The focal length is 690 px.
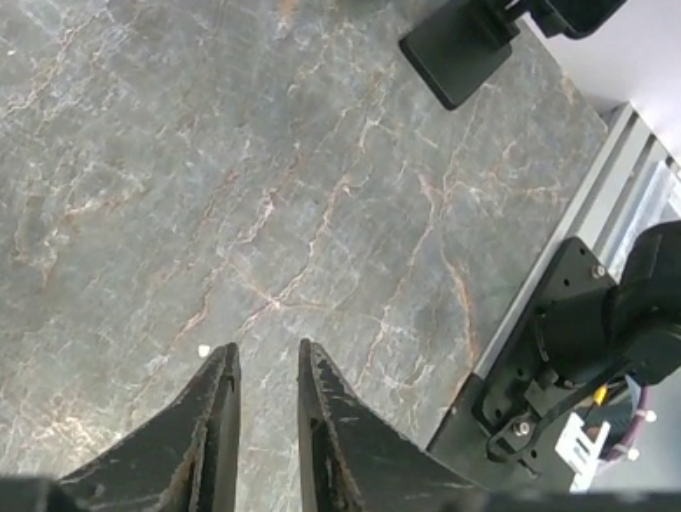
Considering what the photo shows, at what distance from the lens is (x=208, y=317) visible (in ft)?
1.253

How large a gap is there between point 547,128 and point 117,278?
421 millimetres

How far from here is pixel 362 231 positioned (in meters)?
0.467

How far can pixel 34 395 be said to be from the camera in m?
0.316

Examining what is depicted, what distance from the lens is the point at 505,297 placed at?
52.8cm

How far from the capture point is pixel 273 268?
417 millimetres

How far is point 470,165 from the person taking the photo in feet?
1.807

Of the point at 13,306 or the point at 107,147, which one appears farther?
the point at 107,147

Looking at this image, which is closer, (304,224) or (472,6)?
(304,224)

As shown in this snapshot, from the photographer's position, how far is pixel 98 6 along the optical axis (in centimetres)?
40.1

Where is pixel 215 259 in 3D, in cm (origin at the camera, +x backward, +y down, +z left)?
(-39.5, 0.2, 7.3)

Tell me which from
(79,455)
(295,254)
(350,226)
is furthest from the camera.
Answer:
(350,226)

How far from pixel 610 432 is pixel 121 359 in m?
0.391

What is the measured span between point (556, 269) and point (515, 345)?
0.086m

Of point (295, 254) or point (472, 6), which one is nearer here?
point (295, 254)

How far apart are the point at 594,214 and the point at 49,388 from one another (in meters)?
0.485

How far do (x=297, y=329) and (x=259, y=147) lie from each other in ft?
0.390

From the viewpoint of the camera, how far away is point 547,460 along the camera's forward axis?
0.494 metres

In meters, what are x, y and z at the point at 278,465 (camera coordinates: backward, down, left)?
(-0.380, 0.117, 0.035)

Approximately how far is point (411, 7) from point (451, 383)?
305 millimetres

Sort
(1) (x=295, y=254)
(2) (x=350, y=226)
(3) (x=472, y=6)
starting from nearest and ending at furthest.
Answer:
(1) (x=295, y=254) → (2) (x=350, y=226) → (3) (x=472, y=6)

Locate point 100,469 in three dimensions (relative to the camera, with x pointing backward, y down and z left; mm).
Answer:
(-82, 26, 30)

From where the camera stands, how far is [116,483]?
0.076 metres
